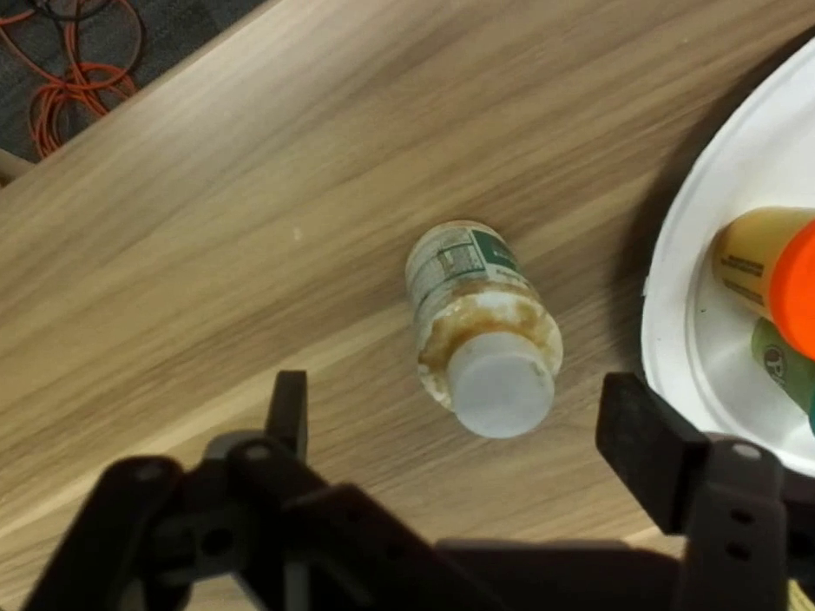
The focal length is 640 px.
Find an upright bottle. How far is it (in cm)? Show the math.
Pixel: (474, 292)
Endpoints: (416, 370), (538, 294)
Size in pixels = √((538 − 416)² + (370 − 294)²) = 144 px
Actual size ≈ 4.0 cm
Depth = focal length × actual size ÷ size in pixels = 640 × 4.0 ÷ 144 = 17.8 cm
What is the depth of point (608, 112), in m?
0.23
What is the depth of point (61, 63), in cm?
125.7
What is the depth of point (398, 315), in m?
0.26
